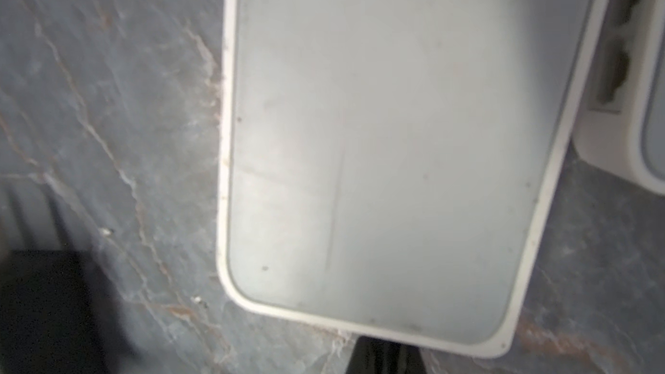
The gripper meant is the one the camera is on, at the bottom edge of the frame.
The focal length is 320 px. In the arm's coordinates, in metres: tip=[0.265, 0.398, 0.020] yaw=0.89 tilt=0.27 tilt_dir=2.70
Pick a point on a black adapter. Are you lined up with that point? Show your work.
Black adapter: pixel (7, 341)
Going straight down, the gripper lands at: (379, 336)
Gap right in the image ≈ -0.097 m
Gap up in the image ≈ 0.010 m
Image right, in the arm's axes = (cos(yaw), sin(yaw)) = (cos(0.89), sin(0.89)) = (0.629, 0.777)
Image up, in the arm's axes = (-sin(yaw), cos(yaw)) = (-0.777, 0.629)
Move = gap right × image right + gap up × image up = -0.097 × (0.629, 0.777) + 0.010 × (-0.777, 0.629) = (-0.069, -0.069) m
Goal = tip + move = (0.265, 0.398) + (-0.069, -0.069) = (0.196, 0.329) m
Distance to move = √((-0.069)² + (-0.069)²) = 0.098 m
Lined up (within 0.02 m)? 0.098 ≥ 0.02, so no
